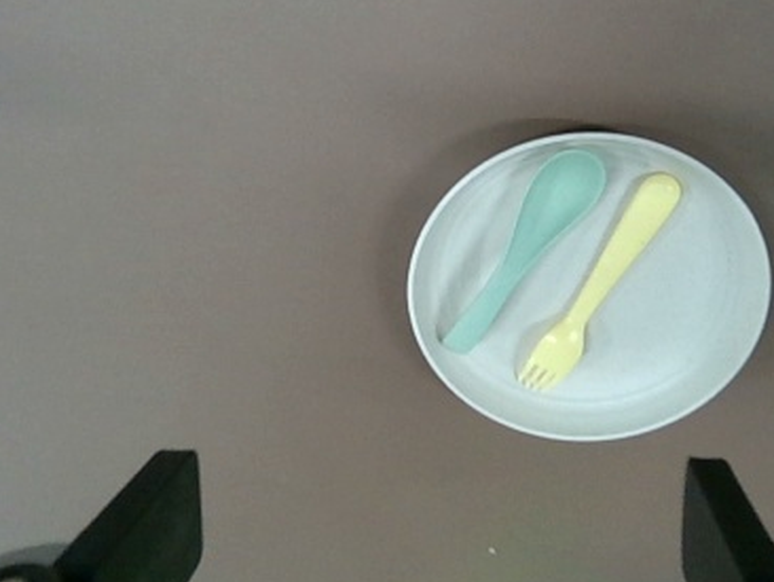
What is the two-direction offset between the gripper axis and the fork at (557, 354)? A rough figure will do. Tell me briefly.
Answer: You'd move 0.05 meters right and 0.06 meters down.
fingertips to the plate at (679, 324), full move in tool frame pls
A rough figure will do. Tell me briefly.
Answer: It's 0.12 meters right, 0.04 meters down and 0.32 meters forward.
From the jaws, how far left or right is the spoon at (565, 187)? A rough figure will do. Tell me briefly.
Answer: For the spoon at (565, 187): 0.05 meters right.
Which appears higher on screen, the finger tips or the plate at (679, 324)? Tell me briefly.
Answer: The plate at (679, 324) is higher in the picture.
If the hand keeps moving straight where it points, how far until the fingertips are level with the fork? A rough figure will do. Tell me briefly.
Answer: 0.32 meters along the approach axis.
